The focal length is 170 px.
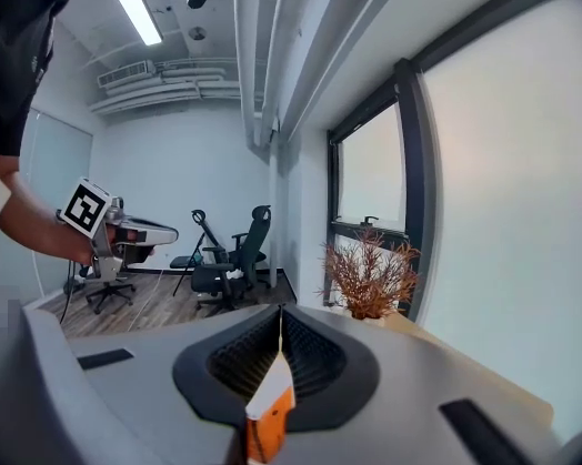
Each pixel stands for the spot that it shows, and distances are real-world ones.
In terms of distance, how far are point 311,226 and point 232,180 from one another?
4.933 feet

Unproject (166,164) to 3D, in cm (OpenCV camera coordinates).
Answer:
(-188.1, -101.4, 205.6)

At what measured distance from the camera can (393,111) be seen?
713 millimetres

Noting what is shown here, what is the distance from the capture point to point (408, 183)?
0.66 metres

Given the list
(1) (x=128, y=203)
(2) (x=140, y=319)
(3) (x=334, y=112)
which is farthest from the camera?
(1) (x=128, y=203)

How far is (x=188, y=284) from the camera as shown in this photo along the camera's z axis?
2065mm

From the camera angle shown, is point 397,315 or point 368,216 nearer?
point 397,315

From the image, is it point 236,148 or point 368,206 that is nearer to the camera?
point 368,206

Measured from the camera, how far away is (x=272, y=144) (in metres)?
1.92

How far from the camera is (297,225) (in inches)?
66.38

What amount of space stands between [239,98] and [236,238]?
205.1 centimetres

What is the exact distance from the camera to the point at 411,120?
569mm

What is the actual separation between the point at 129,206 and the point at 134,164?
0.68 m

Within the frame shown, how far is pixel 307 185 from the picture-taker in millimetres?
1459

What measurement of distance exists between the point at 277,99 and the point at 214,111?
1.62 m

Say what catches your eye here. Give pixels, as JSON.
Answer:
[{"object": "orange holder", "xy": [270, 415]}]

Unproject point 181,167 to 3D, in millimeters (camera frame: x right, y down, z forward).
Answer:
(-1626, -970, 2121)

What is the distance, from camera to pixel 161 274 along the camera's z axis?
224.2cm
